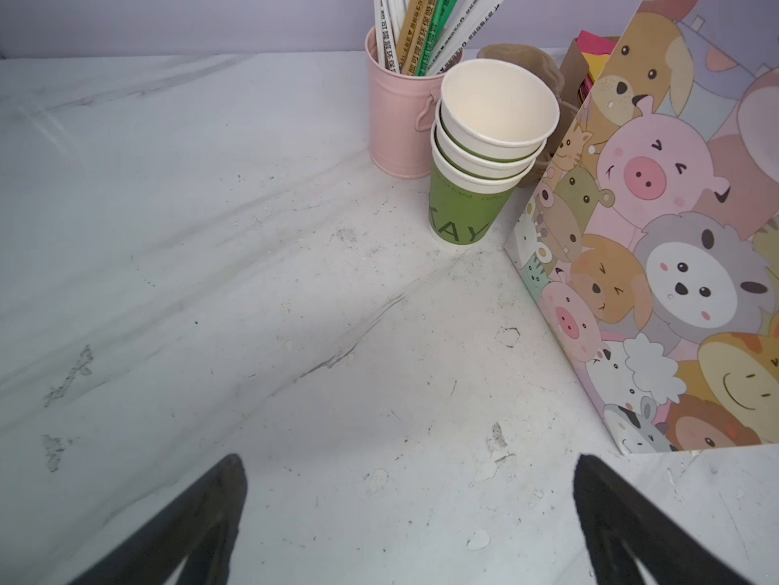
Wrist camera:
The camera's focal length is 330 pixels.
Pushing the pink cup to the white cartoon-animal paper bag at 699,244 moves it, in depth from the camera, closer
The gripper lines up with the white cartoon-animal paper bag at 699,244 by moving to the right.
The answer for where the pink cup is vertically in the image relative to the white cartoon-animal paper bag at 699,244 is up.
Horizontal move in the image needed to bring the pink cup to the white cartoon-animal paper bag at 699,244: right.
